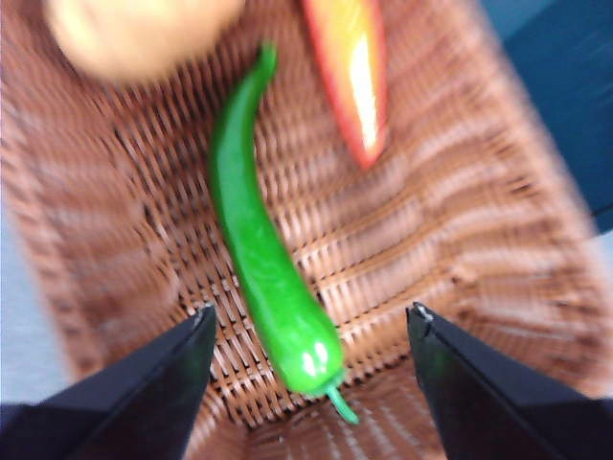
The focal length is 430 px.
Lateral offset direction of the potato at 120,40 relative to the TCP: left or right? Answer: left
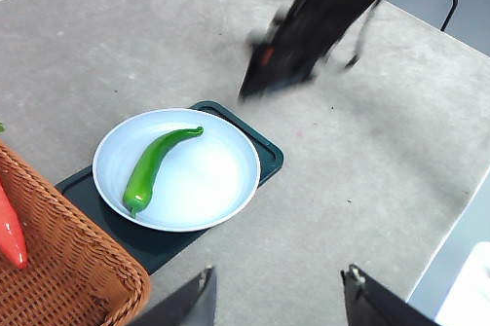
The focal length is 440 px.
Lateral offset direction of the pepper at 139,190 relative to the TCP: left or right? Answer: left
